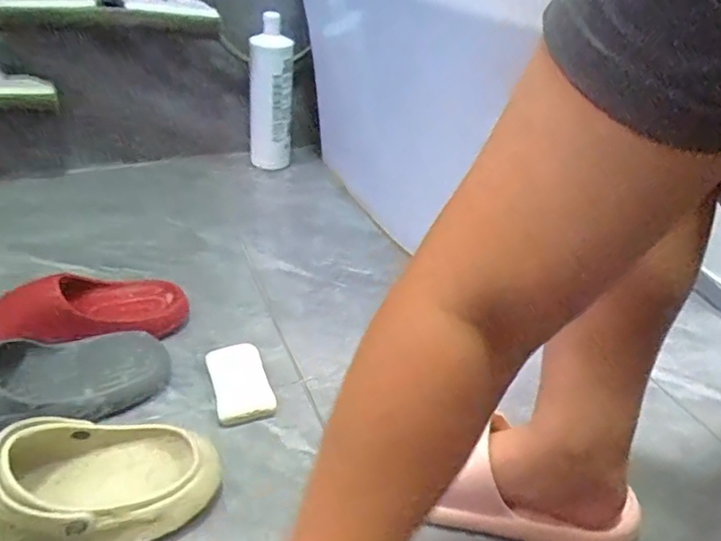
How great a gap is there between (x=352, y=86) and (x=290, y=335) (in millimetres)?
632

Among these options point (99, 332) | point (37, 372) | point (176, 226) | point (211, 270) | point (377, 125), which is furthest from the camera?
point (377, 125)

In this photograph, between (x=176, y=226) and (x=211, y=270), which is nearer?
(x=211, y=270)

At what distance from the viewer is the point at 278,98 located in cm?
104.8

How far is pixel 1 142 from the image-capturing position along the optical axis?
109.9cm

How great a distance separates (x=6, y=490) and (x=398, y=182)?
1.087 m

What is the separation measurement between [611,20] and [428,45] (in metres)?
1.088

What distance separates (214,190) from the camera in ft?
3.241

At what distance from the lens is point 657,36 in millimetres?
226

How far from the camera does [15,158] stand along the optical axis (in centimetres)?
116.5

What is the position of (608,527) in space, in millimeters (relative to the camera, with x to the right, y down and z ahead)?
(214, 222, 510)

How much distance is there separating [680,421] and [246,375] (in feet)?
1.590

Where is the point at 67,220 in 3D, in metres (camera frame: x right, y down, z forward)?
(-0.514, -0.088, 1.037)

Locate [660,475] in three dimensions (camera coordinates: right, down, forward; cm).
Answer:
(31.2, 21.4, 61.5)

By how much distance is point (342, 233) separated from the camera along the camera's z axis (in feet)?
3.173

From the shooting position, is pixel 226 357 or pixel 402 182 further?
pixel 402 182

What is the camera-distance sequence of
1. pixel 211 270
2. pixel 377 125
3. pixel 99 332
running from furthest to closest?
pixel 377 125 → pixel 211 270 → pixel 99 332

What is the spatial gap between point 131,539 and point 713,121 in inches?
19.24

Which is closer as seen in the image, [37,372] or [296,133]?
[37,372]

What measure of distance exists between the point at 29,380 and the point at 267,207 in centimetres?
49.2

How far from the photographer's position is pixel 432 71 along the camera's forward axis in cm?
130.6

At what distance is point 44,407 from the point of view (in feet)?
1.848

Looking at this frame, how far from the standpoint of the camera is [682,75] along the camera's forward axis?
0.763ft
